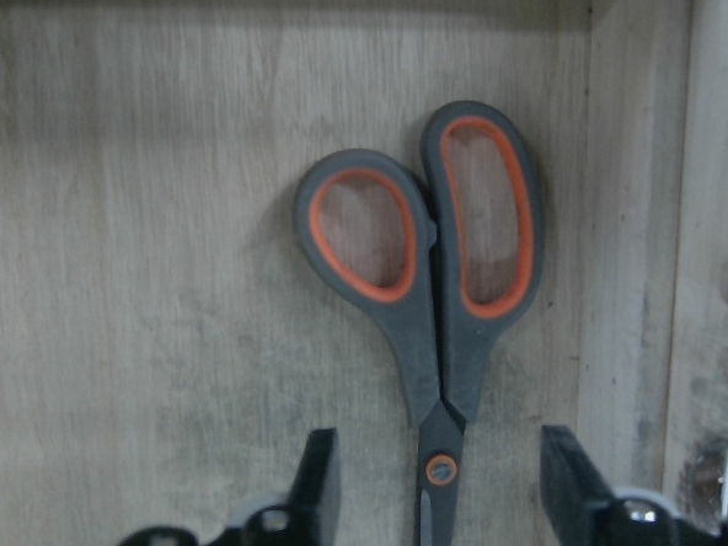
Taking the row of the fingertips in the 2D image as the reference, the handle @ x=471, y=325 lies above it.
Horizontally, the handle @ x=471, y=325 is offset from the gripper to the right.
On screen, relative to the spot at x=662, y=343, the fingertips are lower.
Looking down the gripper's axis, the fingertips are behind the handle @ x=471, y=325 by 0.027 meters.
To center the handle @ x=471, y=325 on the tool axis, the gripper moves 0.012 meters to the right and 0.032 meters up.
